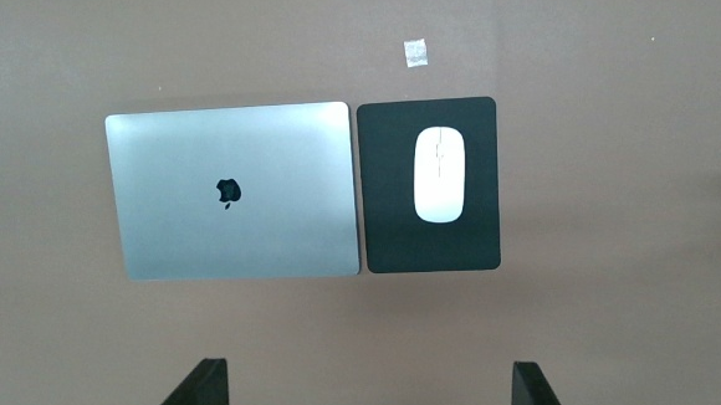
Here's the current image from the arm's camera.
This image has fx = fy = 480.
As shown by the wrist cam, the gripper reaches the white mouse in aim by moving up.
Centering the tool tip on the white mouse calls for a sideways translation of 5.3 centimeters to the right.
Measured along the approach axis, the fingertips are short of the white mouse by 41.2 centimeters.
